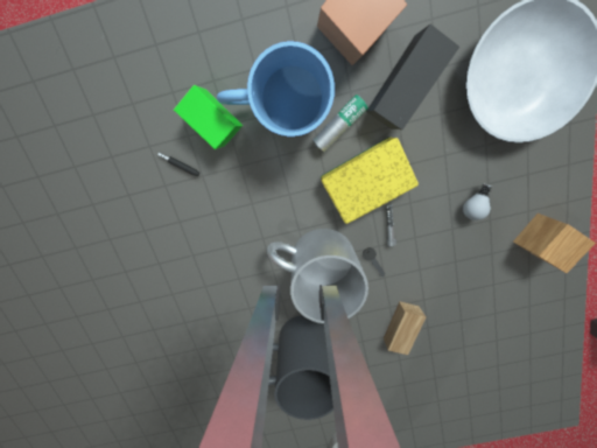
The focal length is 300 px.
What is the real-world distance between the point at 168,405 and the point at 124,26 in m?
0.544

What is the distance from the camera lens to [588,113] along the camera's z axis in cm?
36.2

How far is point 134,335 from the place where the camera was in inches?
17.99

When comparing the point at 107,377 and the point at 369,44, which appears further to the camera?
the point at 107,377

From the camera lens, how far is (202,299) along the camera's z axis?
0.438 metres

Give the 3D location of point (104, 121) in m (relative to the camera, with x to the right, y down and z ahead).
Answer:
(-0.231, -0.122, 0.360)

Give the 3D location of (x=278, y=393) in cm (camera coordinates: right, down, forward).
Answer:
(-2.5, 20.9, 37.3)

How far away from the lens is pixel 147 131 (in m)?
0.364

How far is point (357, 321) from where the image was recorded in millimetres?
452

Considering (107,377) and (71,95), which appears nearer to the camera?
(71,95)

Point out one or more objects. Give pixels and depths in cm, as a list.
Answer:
- block (208,117): 31.5 cm
- plug (181,165): 36.9 cm
- mug (322,271): 42.1 cm
- battery (341,123): 34.3 cm
- sponge (370,180): 35.5 cm
- bolt (390,225): 39.5 cm

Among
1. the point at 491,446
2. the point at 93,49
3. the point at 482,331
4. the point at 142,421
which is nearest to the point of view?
the point at 93,49

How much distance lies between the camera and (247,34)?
33.3 cm

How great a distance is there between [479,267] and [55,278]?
0.597 metres

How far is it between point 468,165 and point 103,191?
464 millimetres

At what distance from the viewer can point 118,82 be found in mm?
347

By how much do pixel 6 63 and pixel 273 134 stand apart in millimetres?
308

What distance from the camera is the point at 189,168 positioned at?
0.371m
